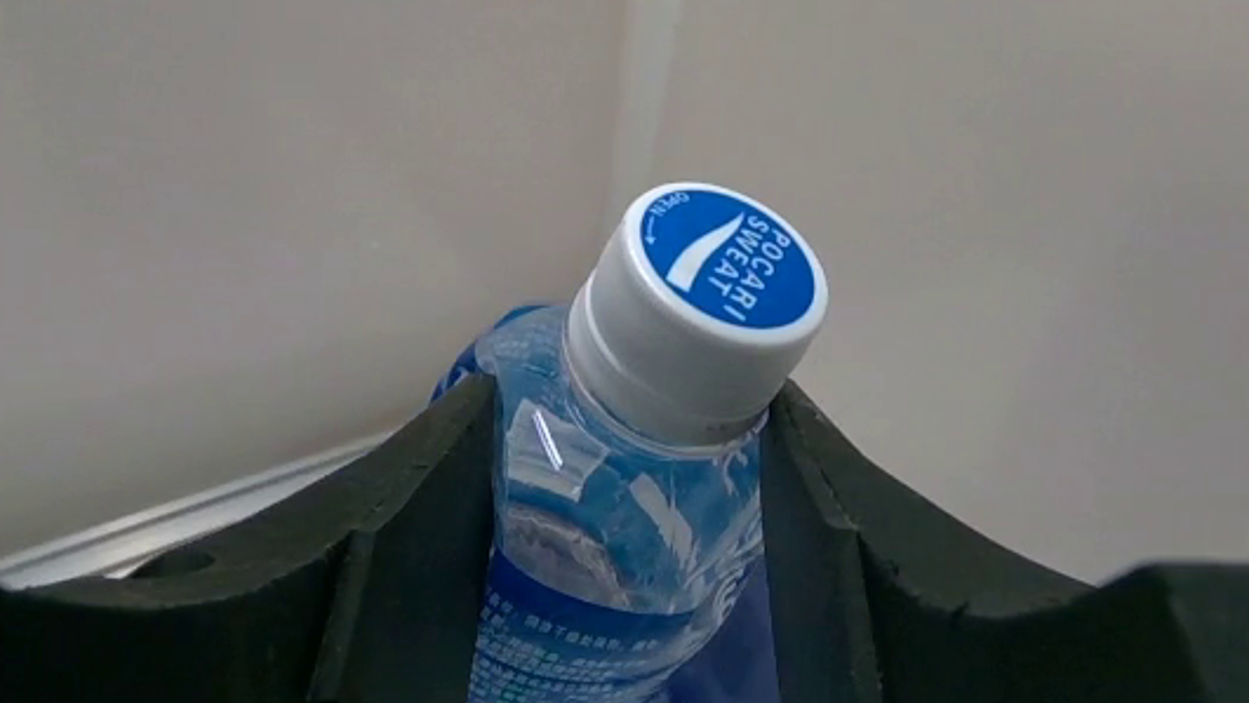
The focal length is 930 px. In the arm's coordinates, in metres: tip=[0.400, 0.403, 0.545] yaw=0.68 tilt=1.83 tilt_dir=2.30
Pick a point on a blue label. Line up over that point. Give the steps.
Blue label: at (716, 250)
Spot straight below the gripper: (629, 398)
Error right in the image ~ 0.007 m
Error up in the image ~ -0.004 m
Image right, in the arm's axes = (cos(yaw), sin(yaw)) = (cos(0.68), sin(0.68)) = (0.778, 0.629)
Image up, in the arm's axes = (-sin(yaw), cos(yaw)) = (-0.629, 0.778)
Move = error right * image right + error up * image up = 0.007 * (0.778, 0.629) + (-0.004) * (-0.629, 0.778) = (0.008, 0.001) m
New position = tip + move = (0.400, 0.403) + (0.008, 0.001) = (0.408, 0.404) m
Length of the move = sqrt(0.008**2 + 0.001**2) = 0.008 m
Lined up before moving (within 0.02 m)? 0.008 < 0.02, so yes
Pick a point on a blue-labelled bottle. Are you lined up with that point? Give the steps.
Blue-labelled bottle: at (636, 391)
Spot straight below the gripper: (629, 398)
Error right in the image ~ -0.001 m
Error up in the image ~ -0.014 m
Image right, in the arm's axes = (cos(yaw), sin(yaw)) = (cos(0.68), sin(0.68)) = (0.778, 0.629)
Image up, in the arm's axes = (-sin(yaw), cos(yaw)) = (-0.629, 0.778)
Move = error right * image right + error up * image up = -0.001 * (0.778, 0.629) + (-0.014) * (-0.629, 0.778) = (0.008, -0.012) m
New position = tip + move = (0.400, 0.403) + (0.008, -0.012) = (0.408, 0.391) m
Length of the move = sqrt(0.008**2 + (-0.012)**2) = 0.014 m
Lined up (within 0.02 m)? 0.014 < 0.02, so yes
